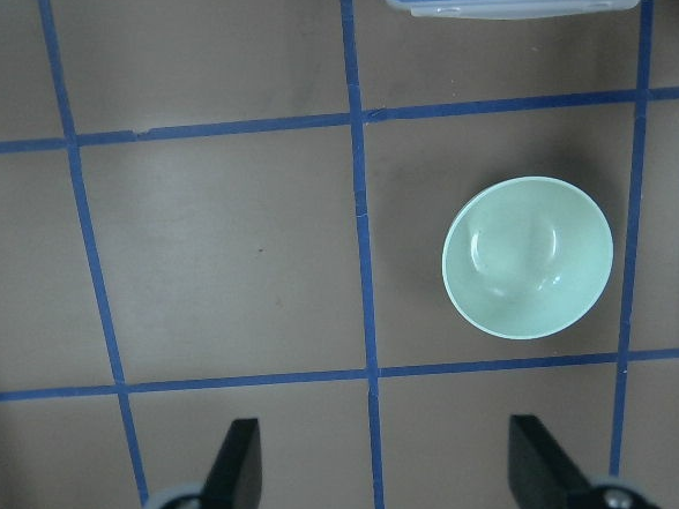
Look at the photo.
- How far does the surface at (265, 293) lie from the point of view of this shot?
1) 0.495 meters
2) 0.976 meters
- 1) 0.495 meters
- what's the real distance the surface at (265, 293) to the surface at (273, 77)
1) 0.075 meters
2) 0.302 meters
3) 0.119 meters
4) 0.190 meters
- 4) 0.190 meters
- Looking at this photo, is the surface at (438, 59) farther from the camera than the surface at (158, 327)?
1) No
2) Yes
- 1) No
